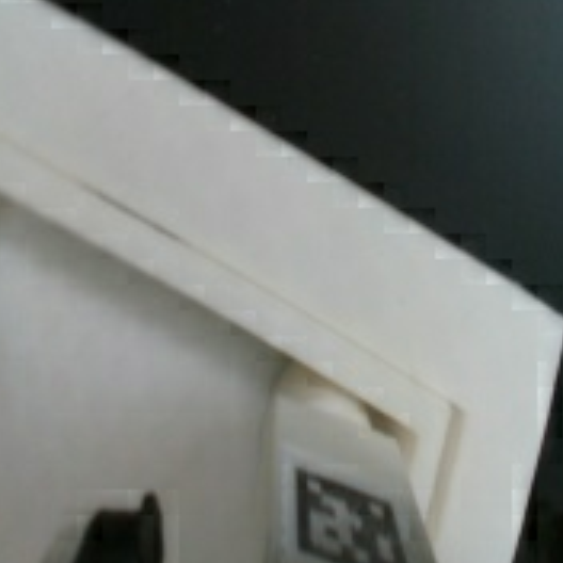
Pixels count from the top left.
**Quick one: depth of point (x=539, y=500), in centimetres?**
15.4

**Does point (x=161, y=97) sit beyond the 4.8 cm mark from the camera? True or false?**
true

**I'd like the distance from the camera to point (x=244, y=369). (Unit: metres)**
0.149

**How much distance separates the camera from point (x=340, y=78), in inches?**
5.6

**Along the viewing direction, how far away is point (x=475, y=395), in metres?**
0.121

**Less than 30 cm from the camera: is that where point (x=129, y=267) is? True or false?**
true

